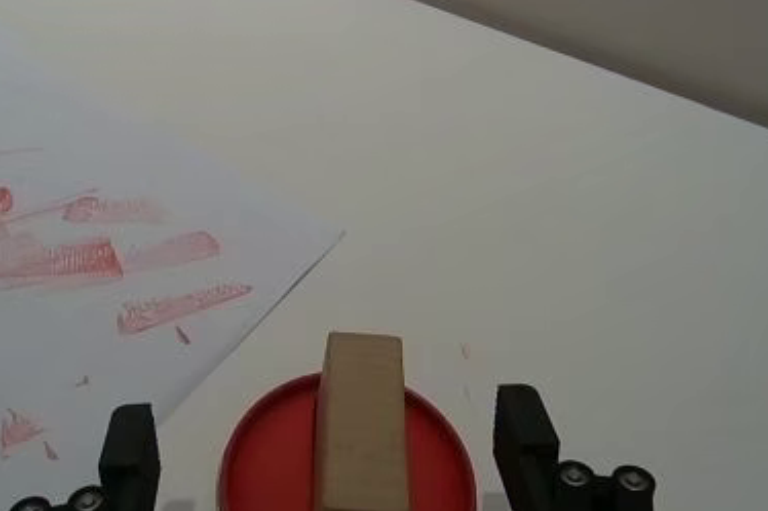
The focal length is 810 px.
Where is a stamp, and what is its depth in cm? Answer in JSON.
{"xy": [358, 442], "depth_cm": 18.1}
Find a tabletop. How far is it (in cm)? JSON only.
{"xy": [717, 253], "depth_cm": 28.2}
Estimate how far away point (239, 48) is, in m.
0.347
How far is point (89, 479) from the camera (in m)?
0.209
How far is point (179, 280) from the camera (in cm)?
25.9
